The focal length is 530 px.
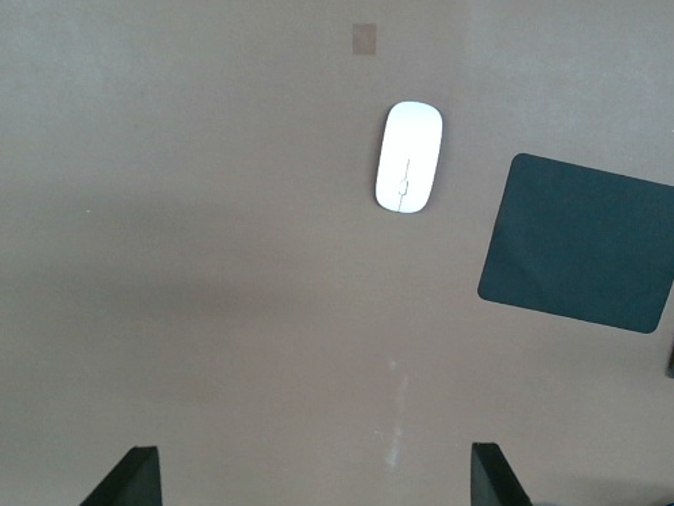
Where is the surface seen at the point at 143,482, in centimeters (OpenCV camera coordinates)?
(-5.1, 6.1, 13.9)

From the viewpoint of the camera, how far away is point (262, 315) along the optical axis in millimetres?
594

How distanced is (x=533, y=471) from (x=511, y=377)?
12.6 centimetres

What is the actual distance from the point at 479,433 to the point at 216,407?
31.2cm

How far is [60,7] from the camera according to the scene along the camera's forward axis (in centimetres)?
53.5

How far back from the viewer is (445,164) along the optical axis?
550 mm

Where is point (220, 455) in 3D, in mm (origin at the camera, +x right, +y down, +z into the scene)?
(-140, 244, 635)

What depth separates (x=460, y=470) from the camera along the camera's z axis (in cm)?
62.4

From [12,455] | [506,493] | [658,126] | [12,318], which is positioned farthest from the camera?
[12,455]

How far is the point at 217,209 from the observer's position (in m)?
0.571

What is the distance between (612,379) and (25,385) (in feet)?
2.251

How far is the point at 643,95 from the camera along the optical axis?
0.524 meters

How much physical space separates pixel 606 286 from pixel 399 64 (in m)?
0.329

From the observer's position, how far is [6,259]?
595mm

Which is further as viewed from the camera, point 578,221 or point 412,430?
point 412,430

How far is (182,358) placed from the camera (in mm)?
610

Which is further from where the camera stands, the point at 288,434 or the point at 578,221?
the point at 288,434

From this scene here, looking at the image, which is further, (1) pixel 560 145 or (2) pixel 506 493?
(1) pixel 560 145

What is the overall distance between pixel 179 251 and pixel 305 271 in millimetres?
141

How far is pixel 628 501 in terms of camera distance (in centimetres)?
62.2

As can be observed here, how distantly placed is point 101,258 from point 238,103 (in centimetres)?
23.0

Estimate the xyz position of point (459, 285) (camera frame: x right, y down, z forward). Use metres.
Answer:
(0.135, 0.036, 0.576)

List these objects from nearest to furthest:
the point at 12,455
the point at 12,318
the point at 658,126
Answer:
the point at 658,126
the point at 12,318
the point at 12,455
